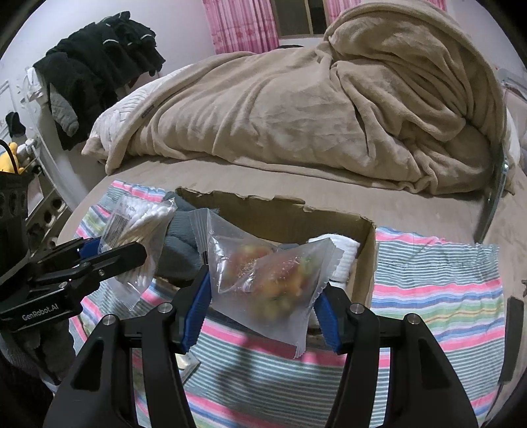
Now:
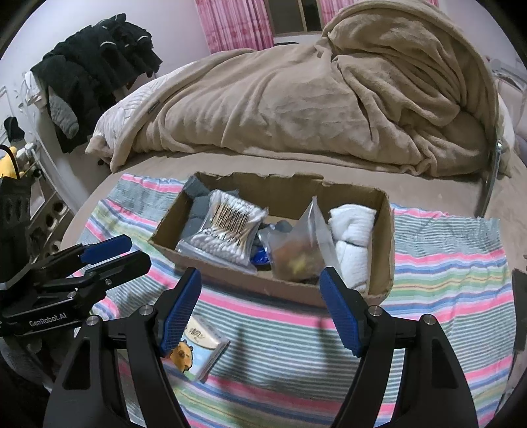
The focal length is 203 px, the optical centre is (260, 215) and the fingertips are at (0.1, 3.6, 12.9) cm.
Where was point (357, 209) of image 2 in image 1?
[338, 241]
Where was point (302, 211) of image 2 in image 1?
[281, 237]
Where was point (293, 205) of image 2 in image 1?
[274, 227]
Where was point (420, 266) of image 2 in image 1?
[406, 299]
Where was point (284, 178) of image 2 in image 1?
[264, 201]
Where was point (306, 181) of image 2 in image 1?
[287, 204]
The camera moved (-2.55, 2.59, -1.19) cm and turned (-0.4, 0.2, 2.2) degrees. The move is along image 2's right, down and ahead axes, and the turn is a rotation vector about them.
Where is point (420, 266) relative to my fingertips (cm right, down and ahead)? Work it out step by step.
Same point in image 1: (406, 299)
Lens distortion: too large to triangulate
Estimated depth ≈ 18.9 cm
Right of the camera ≈ 19.8 cm
Down from the camera ≈ 6.3 cm
Offset = (right, down, depth) - fingertips = (19.8, 6.3, 18.9) - (0.1, 3.6, 12.9) = (19.7, 2.7, 6.0) cm
Between the fingers? no
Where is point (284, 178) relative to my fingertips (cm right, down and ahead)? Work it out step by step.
Same point in image 1: (264, 201)
Lens distortion: small
With the camera's turn undone = (264, 201) rotated by (0.4, -0.2, -2.2) degrees = (263, 199)
Parallax in x = 263 - 284 = -21 px
Pixels from centre = 263 - 260 = 3 px
Depth = (focal length * move right - pixels from centre * move ahead) / parallax = (203 * (-2.55) - 3 * (-1.19)) / (-21) = (-517.65 - (-3.57)) / (-21) = -514.08 / (-21) = 24.5 cm
Right of the camera = (x - centre x) * depth / focal length = (284 - 260) * 24.5 / 203 = 2.9 cm
Down from the camera = (y - centre y) * depth / focal length = (178 - 215) * 24.5 / 203 = -4.5 cm
Offset = (right, down, depth) - fingertips = (2.9, -4.5, 24.5) - (0.1, 3.6, 12.9) = (2.8, -8.1, 11.6) cm
Between the fingers? no
